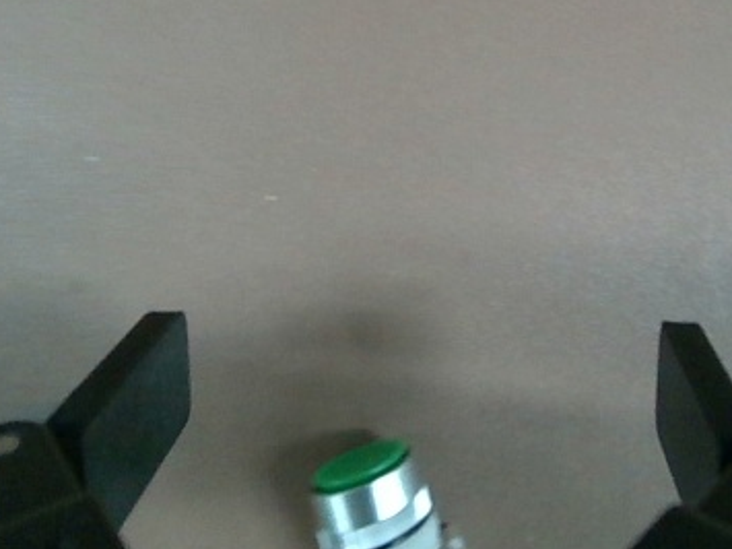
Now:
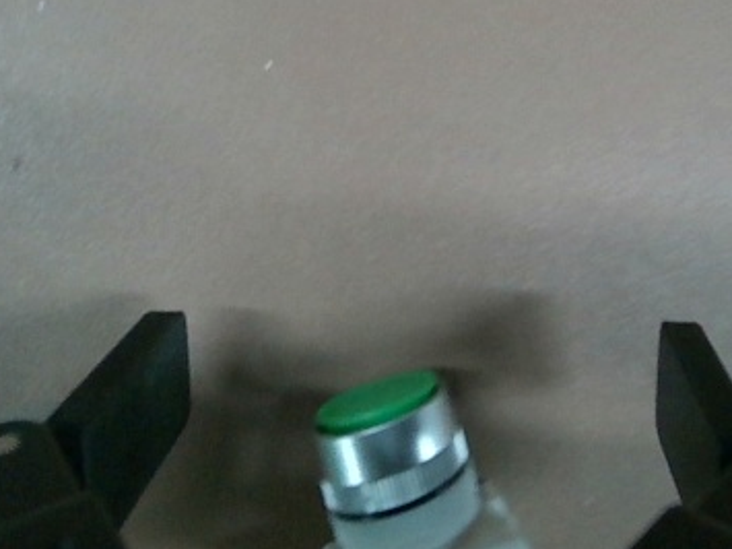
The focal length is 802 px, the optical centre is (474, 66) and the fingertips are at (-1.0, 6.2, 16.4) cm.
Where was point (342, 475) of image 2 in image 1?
[333, 524]
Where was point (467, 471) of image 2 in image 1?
[429, 520]
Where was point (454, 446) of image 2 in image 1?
[418, 500]
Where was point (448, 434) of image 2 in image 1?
[412, 492]
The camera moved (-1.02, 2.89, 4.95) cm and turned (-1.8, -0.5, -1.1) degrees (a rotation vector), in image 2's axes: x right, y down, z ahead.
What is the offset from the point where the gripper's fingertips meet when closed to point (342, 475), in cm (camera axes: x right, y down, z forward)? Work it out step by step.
Match in image 1: (333, 524)
Lens distortion: small, but the shift is too small to rely on once the turn is undone
Depth ≈ 14.0 cm
Right of the camera = (x − centre x) × depth / focal length = (342 − 474) × 14.0 / 802 = -2.3 cm
Down from the camera = (y − centre y) × depth / focal length = (475 − 66) × 14.0 / 802 = 7.1 cm
From the fingertips = (right, down, depth) − fingertips = (-2.3, 7.1, 14.0) − (-1.0, 6.2, 16.4) = (-1.3, 0.9, -2.4) cm
Between the fingers? maybe
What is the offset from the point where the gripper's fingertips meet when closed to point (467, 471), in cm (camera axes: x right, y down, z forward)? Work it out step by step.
Match in image 1: (429, 520)
Lens distortion: small
Without the rotation = (429, 520) rotated by (1.8, 0.5, 1.1) degrees = (428, 486)
Disparity in x = 428 − 467 = -39 px
Pixels from centre = 428 − 474 = -46 px
Depth = (focal length × move right − pixels from centre × move ahead) / disparity = (802 × (-1.02) − (-46) × 4.95) / (-39) = (-818.04 − (-227.7)) / (-39) = -590.34 / (-39) = 15.1 cm
Right of the camera = (x − centre x) × depth / focal length = (467 − 474) × 15.1 / 802 = -0.1 cm
Down from the camera = (y − centre y) × depth / focal length = (471 − 66) × 15.1 / 802 = 7.6 cm
From the fingertips = (right, down, depth) − fingertips = (-0.1, 7.6, 15.1) − (-1.0, 6.2, 16.4) = (0.9, 1.4, -1.3) cm
Between the fingers? maybe
